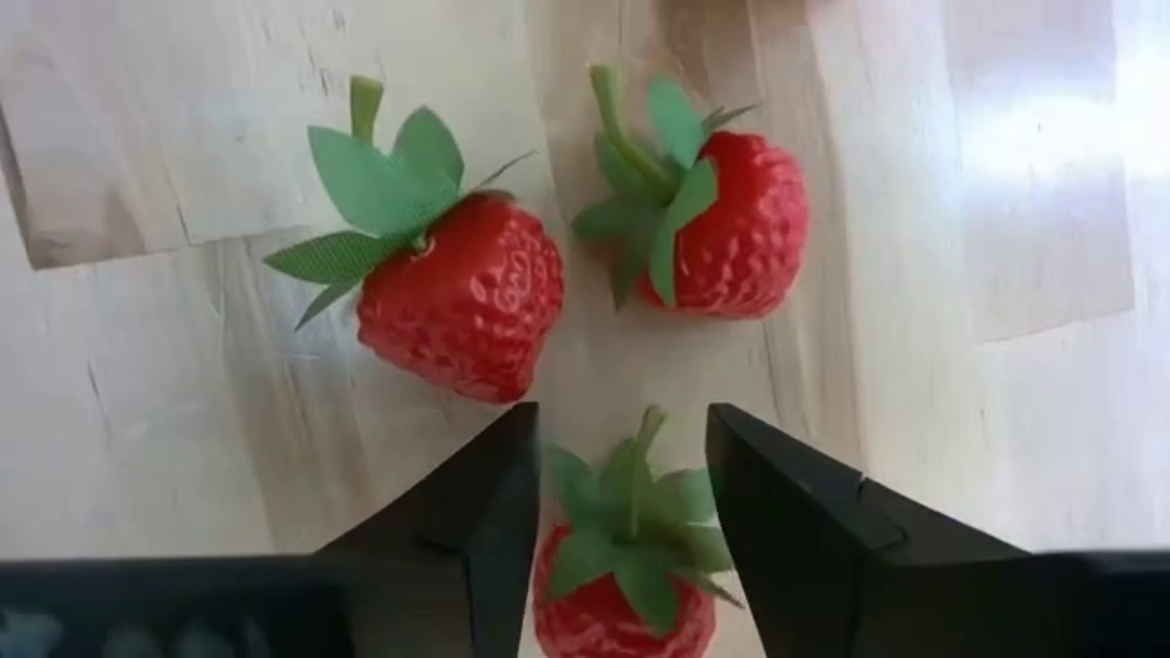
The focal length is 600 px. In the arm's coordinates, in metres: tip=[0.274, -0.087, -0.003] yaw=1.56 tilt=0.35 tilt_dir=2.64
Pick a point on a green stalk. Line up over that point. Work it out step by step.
Green stalk: at (655, 174)
Where the gripper would land: (628, 418)
Offset right in the image ~ -0.001 m
Offset up in the image ~ 0.044 m
Image right, in the arm's axes = (cos(yaw), sin(yaw)) = (cos(1.56), sin(1.56)) = (0.011, 1.000)
Image up, in the arm's axes = (-sin(yaw), cos(yaw)) = (-1.000, 0.011)
Move = offset right * image right + offset up * image up = -0.001 * (0.011, 1.000) + 0.044 * (-1.000, 0.011) = (-0.044, -0.001) m
New position = tip + move = (0.274, -0.087) + (-0.044, -0.001) = (0.230, -0.088) m
Distance to move = sqrt((-0.044)**2 + (-0.001)**2) = 0.044 m
Lined up before the move (within 0.02 m)? 0.044 >= 0.02, so no
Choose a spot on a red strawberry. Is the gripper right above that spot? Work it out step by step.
Red strawberry: at (461, 300)
Where the gripper would land: (628, 418)
Offset right in the image ~ -0.031 m
Offset up in the image ~ 0.024 m
Image right, in the arm's axes = (cos(yaw), sin(yaw)) = (cos(1.56), sin(1.56)) = (0.011, 1.000)
Image up, in the arm's axes = (-sin(yaw), cos(yaw)) = (-1.000, 0.011)
Move = offset right * image right + offset up * image up = -0.031 * (0.011, 1.000) + 0.024 * (-1.000, 0.011) = (-0.024, -0.031) m
New position = tip + move = (0.274, -0.087) + (-0.024, -0.031) = (0.250, -0.118) m
Distance to move = sqrt((-0.024)**2 + (-0.031)**2) = 0.039 m
Lined up (within 0.02 m)? 0.039 >= 0.02, so no
